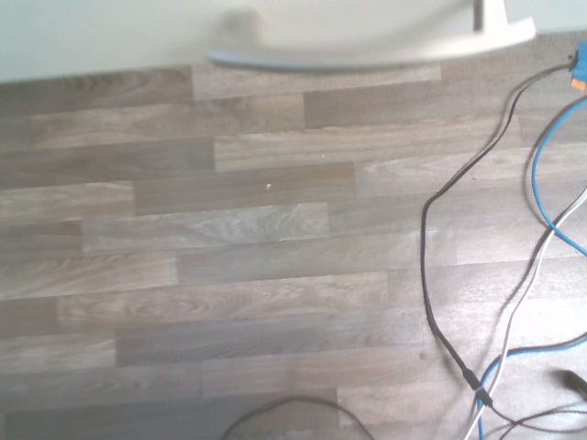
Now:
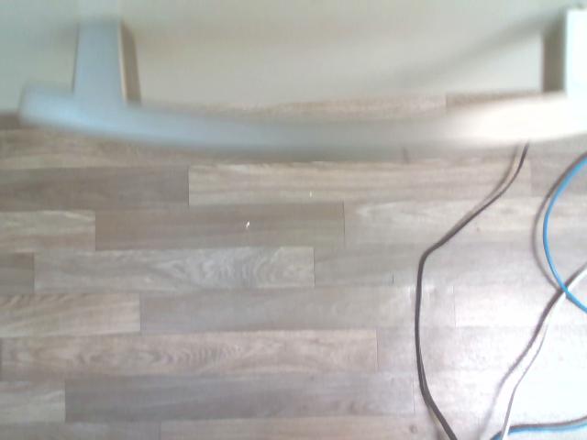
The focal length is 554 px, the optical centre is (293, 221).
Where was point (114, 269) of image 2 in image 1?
[152, 230]
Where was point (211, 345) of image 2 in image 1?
[242, 293]
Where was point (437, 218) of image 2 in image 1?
[437, 170]
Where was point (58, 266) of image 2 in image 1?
[103, 230]
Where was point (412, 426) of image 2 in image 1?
[422, 354]
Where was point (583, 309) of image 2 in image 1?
[571, 243]
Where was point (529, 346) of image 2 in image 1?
[524, 278]
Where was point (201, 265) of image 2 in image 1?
[229, 223]
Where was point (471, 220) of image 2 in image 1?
[468, 170]
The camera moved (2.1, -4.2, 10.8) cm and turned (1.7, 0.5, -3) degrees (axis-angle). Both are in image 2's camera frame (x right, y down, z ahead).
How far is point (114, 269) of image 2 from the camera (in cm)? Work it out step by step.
Same point in image 1: (152, 230)
Lens distortion: small
With the camera's turn undone = (152, 230) rotated by (-1.7, -0.5, 3) degrees = (146, 239)
Disparity in x = 146 − 114 = 32 px
Pixels from centre = 146 − 293 = -147 px
Depth = (focal length × move right − pixels from centre × move ahead) / disparity = (554 × 2.1 − (-147) × 10.8) / 32 = (1163.4 − (-1587.6)) / 32 = 2751 / 32 = 86.0 cm
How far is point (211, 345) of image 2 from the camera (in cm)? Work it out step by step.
Same point in image 1: (242, 293)
Lens distortion: small
With the camera's turn undone = (242, 293) rotated by (-1.7, -0.5, 3) degrees = (233, 307)
Disparity in y = 307 − 345 = -38 px
Pixels from centre = 307 − 221 = 86 px
Depth = (focal length × move down − pixels from centre × move ahead) / disparity = (554 × (-4.2) − 86 × 10.8) / (-38) = (-2326.8 − 928.8) / (-38) = -3255.6 / (-38) = 85.7 cm
